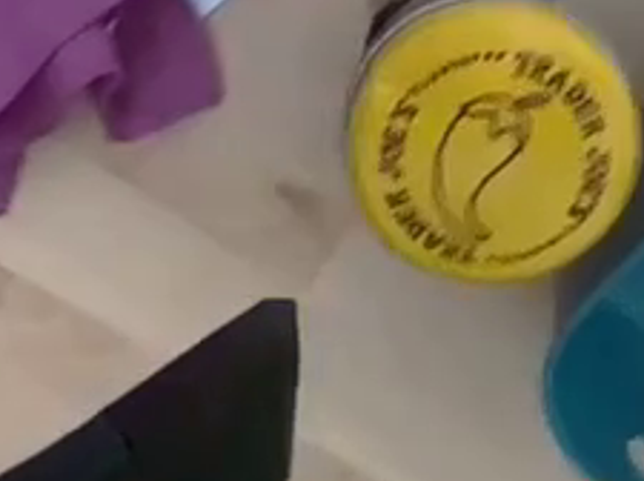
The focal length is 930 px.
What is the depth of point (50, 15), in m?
0.219
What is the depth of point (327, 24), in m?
0.254
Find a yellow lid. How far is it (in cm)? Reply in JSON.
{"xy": [490, 133], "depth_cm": 15.0}
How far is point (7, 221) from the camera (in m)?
0.282
